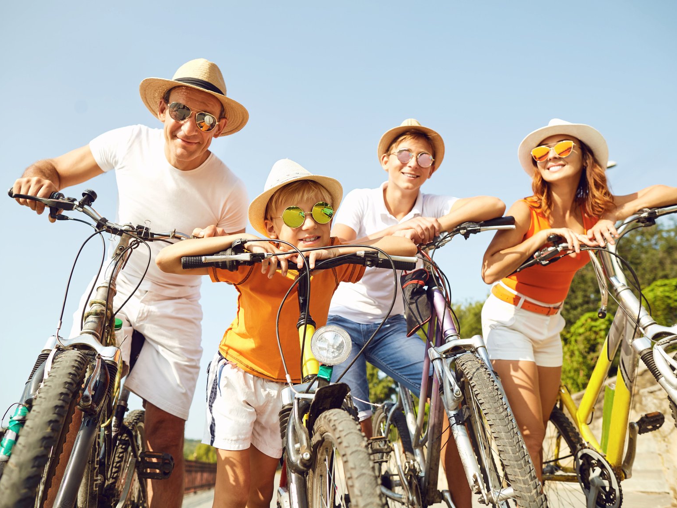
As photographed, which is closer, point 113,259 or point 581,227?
point 113,259

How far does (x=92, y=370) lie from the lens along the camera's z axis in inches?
92.9

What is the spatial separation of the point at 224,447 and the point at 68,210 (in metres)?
1.51

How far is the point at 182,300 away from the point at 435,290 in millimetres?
1888

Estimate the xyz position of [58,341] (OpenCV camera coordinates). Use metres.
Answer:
(-1.32, 0.41, 2.39)

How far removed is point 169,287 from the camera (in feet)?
12.1

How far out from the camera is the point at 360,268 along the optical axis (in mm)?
2925

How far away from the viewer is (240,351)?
9.20 ft

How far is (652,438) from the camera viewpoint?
24.2 ft

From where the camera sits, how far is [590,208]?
3.60 metres

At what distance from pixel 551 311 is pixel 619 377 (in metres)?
0.61

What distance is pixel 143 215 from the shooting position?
3581 mm

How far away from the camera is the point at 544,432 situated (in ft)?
10.8

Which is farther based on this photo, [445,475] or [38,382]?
[445,475]

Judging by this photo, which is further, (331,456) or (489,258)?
(489,258)

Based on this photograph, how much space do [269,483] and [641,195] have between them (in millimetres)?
3149

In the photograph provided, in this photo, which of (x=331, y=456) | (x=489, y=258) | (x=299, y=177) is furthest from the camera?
(x=489, y=258)

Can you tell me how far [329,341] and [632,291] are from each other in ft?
6.91

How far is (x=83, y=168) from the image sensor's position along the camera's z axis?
3.58 metres

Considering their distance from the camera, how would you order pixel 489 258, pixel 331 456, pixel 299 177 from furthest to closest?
pixel 489 258, pixel 299 177, pixel 331 456

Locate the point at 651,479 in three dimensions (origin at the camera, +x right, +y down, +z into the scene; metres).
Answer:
(4.03, 2.91, 6.47)

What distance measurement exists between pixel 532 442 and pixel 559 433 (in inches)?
31.1

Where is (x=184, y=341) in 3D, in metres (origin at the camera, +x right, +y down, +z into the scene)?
(-1.12, 0.63, 3.69)
